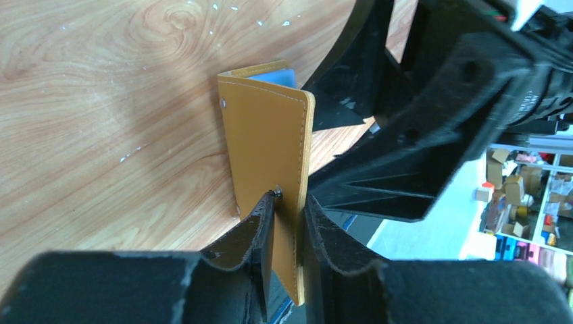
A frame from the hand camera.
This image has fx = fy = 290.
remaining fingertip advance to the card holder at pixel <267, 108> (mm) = 23
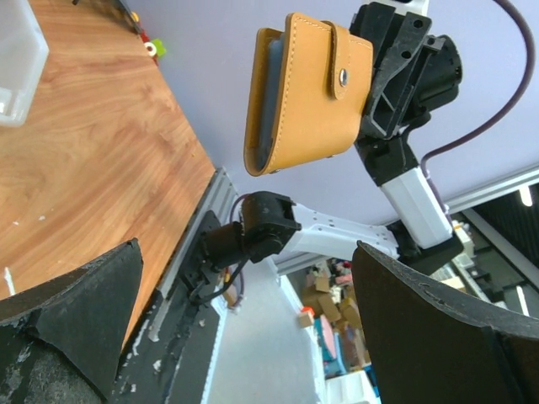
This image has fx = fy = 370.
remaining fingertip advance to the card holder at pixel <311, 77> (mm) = 87
